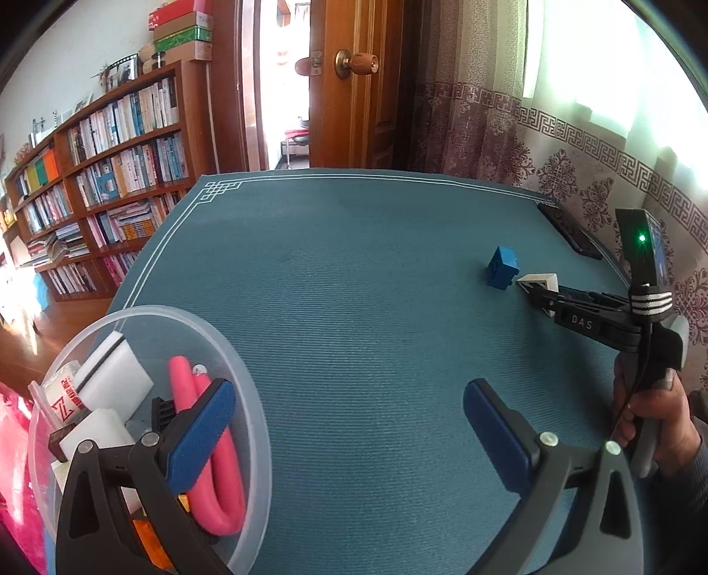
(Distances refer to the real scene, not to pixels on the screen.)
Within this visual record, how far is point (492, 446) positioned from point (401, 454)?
3.37 inches

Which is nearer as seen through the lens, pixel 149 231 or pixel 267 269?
pixel 267 269

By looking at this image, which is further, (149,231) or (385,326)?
(149,231)

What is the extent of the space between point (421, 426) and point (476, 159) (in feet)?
2.113

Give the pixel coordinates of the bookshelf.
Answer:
[111,177]

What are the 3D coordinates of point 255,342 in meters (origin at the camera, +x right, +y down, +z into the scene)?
(-0.072, 0.030, 0.198)

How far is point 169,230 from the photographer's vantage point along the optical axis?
0.999ft

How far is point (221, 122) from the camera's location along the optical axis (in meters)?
0.879

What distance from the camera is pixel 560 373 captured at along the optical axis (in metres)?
0.182

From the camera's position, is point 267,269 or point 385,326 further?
point 267,269

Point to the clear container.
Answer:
(252, 389)

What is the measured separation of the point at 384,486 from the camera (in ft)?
0.432

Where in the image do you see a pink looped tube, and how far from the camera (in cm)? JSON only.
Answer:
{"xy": [228, 486], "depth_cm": 10.7}

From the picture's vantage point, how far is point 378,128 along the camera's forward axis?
0.681 m

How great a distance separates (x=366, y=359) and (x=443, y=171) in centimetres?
63.0

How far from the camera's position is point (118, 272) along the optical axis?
1.121 metres

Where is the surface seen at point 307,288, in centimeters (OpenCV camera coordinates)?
(-3.7, -1.3, 24.0)

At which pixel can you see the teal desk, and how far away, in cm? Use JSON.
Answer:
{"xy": [354, 266], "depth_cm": 26.3}

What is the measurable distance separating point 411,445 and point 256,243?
248mm

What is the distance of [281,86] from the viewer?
2.534 meters

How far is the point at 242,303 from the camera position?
224 millimetres
